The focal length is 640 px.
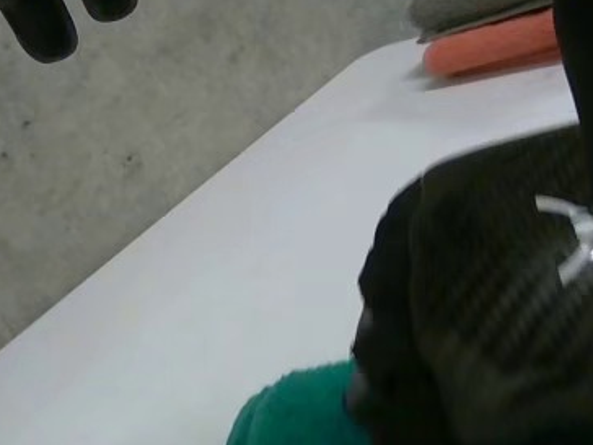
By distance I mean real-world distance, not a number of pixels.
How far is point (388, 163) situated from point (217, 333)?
220 millimetres

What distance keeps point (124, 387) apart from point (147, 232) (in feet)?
0.973

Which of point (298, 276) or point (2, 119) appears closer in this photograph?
point (298, 276)

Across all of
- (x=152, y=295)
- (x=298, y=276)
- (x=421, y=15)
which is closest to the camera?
(x=298, y=276)

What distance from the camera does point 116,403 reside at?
0.431 metres

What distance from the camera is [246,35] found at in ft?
2.721

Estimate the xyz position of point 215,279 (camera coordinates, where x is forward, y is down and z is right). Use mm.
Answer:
(523, 46, -65)

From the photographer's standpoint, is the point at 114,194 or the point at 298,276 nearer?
the point at 298,276

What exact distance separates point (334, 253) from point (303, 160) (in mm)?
225

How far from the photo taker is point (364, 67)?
90.1cm

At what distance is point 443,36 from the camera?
647mm

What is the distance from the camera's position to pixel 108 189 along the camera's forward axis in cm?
70.2

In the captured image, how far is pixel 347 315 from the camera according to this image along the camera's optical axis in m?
0.393

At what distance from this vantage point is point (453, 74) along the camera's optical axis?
0.682 meters

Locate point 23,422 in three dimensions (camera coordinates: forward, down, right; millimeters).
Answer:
(468, 145, -198)

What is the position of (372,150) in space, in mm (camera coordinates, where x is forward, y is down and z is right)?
(607, -69, 72)

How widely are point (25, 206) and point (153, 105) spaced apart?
0.188 m

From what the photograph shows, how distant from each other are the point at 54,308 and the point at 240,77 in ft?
1.212

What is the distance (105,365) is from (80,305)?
0.497 feet

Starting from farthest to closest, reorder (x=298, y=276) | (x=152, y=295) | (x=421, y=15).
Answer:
(x=421, y=15) > (x=152, y=295) > (x=298, y=276)

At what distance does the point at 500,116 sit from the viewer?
1.761 ft

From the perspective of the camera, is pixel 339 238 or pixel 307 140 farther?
pixel 307 140

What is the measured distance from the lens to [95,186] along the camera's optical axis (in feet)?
2.273
